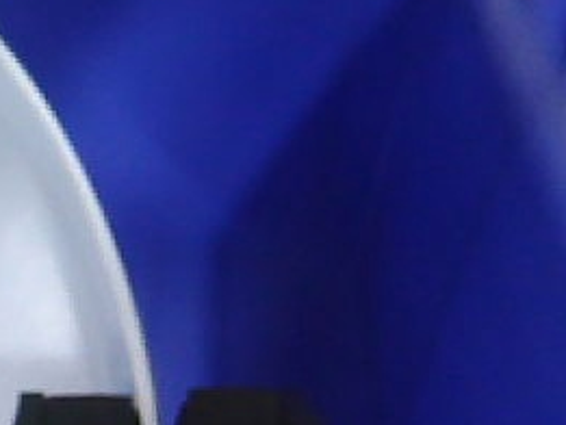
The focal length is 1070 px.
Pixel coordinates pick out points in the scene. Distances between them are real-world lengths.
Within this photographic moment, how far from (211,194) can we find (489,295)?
0.192m

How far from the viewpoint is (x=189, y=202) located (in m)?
0.510

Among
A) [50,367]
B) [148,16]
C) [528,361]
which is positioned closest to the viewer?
[50,367]

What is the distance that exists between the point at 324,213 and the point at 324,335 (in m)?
0.063

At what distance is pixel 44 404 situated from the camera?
107 millimetres

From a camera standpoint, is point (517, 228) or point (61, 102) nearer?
point (517, 228)

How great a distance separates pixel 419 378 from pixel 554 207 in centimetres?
12.7

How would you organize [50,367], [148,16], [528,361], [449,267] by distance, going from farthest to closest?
[148,16] → [449,267] → [528,361] → [50,367]

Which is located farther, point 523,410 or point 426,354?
point 426,354

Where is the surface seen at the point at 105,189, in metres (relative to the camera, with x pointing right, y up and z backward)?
(-0.083, 0.011, -0.501)

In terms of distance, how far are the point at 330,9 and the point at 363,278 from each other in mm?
125

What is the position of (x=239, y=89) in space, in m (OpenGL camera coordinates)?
(-0.019, 0.054, -0.472)

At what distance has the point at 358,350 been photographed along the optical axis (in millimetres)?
477

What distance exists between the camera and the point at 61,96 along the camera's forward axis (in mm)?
467

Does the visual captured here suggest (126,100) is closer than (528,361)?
No

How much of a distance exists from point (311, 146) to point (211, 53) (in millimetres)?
67

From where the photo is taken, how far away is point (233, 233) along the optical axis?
1.691 ft

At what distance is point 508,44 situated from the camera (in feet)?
1.172

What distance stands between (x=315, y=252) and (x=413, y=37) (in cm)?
11.8

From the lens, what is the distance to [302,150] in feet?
1.619

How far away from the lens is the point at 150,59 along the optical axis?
45.9cm

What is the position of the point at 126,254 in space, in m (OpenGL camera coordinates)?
(-0.073, -0.020, -0.501)

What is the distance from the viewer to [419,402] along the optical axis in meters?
0.408
